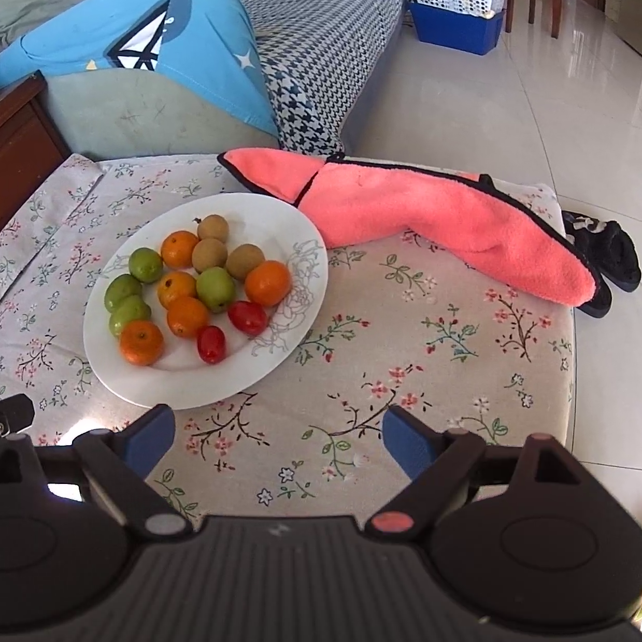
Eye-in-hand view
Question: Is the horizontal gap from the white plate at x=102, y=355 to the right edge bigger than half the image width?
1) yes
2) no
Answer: 1)

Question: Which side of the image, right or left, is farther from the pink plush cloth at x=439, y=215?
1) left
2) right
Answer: 1)

